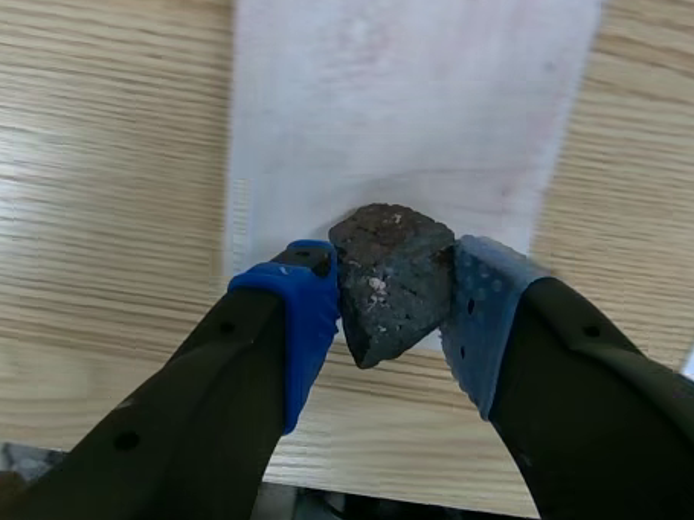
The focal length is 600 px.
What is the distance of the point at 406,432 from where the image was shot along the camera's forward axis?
0.514 ft

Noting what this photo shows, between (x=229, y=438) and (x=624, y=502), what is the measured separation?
59mm

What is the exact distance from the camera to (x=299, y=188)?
0.369 ft

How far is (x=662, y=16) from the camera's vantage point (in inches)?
4.35

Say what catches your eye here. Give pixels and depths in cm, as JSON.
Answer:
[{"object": "white streak plate", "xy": [423, 86], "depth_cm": 10.4}]

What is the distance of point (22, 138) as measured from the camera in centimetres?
12.3

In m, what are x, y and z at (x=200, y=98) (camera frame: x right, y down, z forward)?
(-0.029, -0.032, 0.119)

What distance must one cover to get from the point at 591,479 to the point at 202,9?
0.346ft

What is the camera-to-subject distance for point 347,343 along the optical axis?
0.135 meters

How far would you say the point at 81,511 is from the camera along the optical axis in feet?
0.213

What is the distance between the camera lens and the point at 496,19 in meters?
0.099

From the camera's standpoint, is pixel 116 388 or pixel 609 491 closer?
pixel 609 491

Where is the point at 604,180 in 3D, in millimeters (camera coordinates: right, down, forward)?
(53, -16, 125)

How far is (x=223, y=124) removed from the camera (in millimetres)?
121

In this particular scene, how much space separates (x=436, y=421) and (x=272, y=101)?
0.093 m

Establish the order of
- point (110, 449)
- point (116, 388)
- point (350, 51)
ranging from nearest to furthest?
point (110, 449), point (350, 51), point (116, 388)

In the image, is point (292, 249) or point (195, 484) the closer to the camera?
point (195, 484)

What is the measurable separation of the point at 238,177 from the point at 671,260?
9.5 cm
